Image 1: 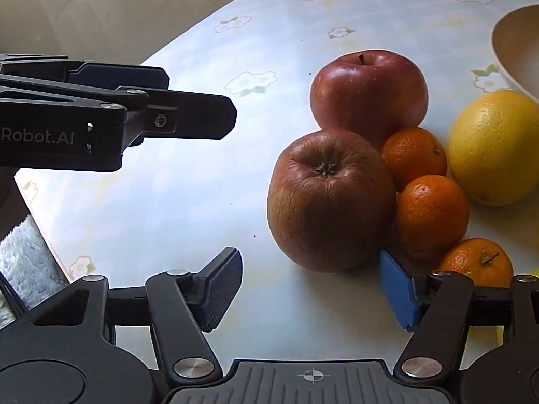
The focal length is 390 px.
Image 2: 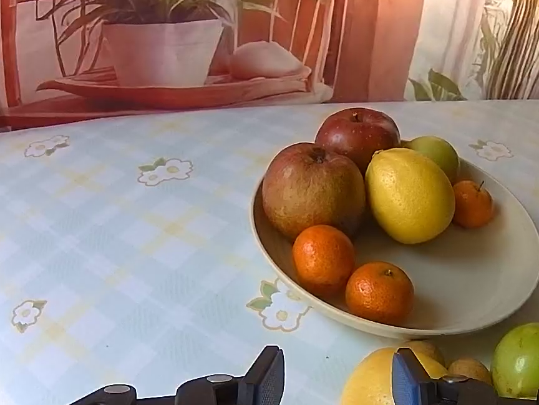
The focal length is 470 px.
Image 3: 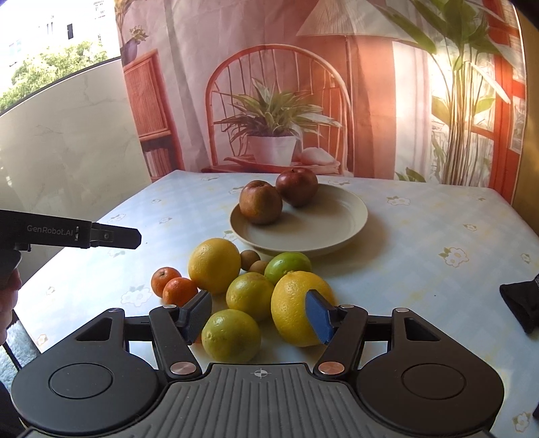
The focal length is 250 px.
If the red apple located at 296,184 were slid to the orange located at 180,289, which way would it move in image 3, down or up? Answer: down
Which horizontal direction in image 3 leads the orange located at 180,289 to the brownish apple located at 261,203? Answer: right
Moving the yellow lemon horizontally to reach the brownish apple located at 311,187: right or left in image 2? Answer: left
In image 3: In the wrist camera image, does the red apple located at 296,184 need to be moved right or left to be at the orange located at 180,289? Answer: left
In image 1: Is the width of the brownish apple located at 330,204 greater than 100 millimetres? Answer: No.
